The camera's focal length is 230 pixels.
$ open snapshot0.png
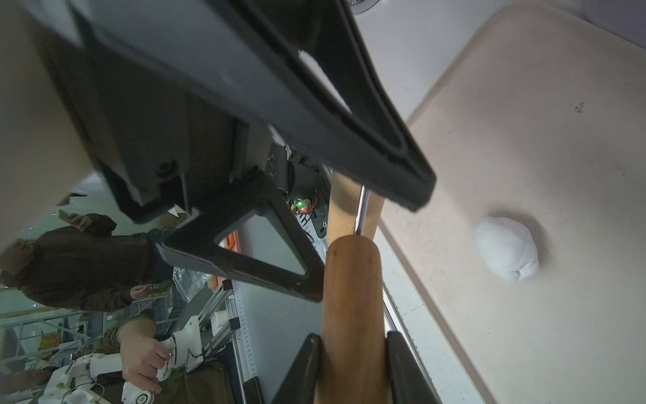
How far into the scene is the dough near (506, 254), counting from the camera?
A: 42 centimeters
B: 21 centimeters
B
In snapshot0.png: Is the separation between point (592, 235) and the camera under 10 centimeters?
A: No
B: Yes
A
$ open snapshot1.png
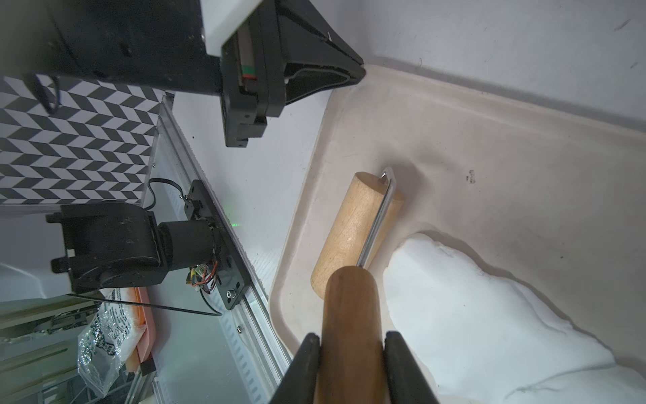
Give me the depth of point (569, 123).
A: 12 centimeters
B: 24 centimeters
A
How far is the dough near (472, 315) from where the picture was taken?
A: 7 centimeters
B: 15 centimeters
B
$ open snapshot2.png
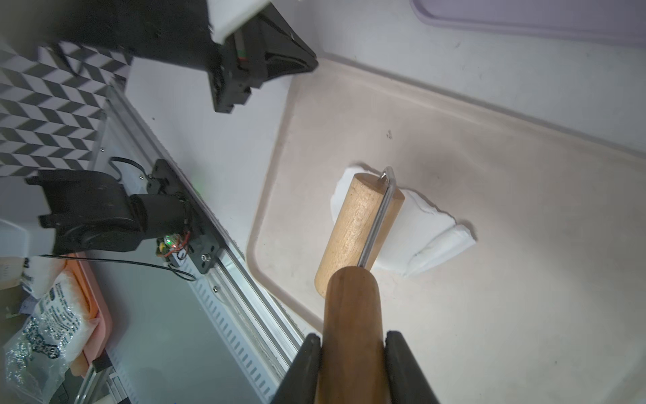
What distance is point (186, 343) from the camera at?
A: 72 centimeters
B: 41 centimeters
B
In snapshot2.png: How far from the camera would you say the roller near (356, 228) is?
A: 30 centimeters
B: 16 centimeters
B
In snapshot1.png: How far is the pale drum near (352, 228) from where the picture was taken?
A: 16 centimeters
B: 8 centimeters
A
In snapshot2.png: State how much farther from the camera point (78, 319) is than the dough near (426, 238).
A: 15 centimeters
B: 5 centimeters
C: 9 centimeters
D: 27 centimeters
D
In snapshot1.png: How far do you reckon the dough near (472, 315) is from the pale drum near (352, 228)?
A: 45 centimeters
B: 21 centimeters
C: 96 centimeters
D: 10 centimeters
D
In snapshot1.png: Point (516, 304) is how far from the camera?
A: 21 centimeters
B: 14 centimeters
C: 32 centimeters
B
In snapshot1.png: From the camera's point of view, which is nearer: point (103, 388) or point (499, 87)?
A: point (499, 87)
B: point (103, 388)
A
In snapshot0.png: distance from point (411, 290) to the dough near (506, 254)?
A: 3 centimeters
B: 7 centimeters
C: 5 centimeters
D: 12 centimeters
D
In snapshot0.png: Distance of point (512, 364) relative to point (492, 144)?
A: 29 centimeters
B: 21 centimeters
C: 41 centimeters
B
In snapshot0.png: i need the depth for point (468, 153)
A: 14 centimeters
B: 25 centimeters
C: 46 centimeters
B
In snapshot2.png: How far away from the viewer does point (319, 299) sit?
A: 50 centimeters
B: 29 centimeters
B
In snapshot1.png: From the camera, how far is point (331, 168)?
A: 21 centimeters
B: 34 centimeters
A
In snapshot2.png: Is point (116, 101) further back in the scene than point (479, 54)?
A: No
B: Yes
B
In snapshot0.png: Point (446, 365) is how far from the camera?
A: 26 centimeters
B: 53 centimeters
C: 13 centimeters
A
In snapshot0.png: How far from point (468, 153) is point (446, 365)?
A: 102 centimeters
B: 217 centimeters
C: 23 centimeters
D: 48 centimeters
C
